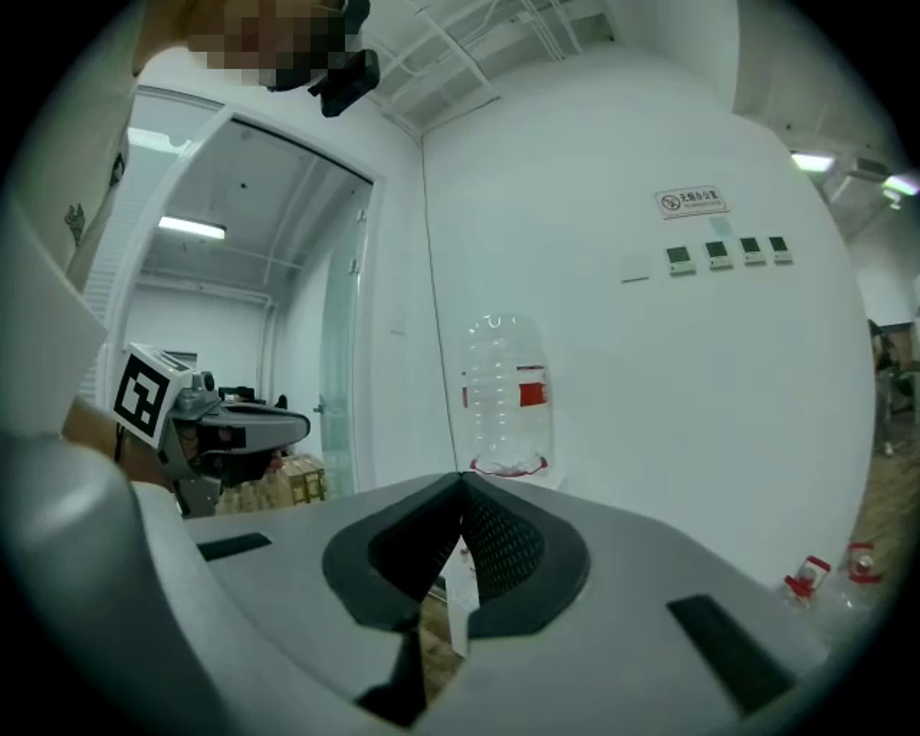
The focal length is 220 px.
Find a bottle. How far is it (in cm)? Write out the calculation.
Position in the image: (509, 426)
Endpoints: (467, 397), (548, 393)
Span in the image = √((548 − 467)² + (397 − 393)²) = 81 px
True span ≈ 21.6 cm
Depth = focal length × true span / span in the image = 220 × 21.6 / 81 = 58.7 cm
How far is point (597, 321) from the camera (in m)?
0.599
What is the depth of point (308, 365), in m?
2.150
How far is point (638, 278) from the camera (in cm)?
52.2
